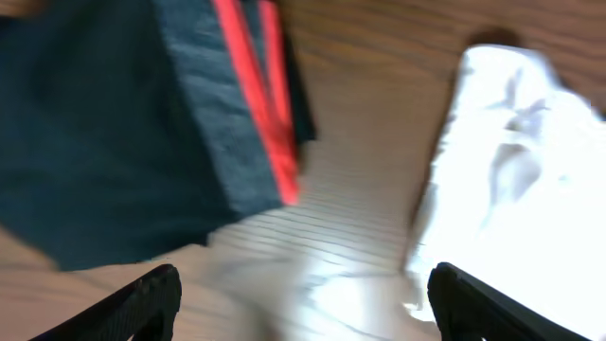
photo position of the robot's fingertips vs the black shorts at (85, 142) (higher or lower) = lower
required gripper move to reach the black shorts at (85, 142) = left 5 inches / up 0 inches / forward 4 inches
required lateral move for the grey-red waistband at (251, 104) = left
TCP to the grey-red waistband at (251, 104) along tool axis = 5 inches
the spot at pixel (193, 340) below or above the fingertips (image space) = below
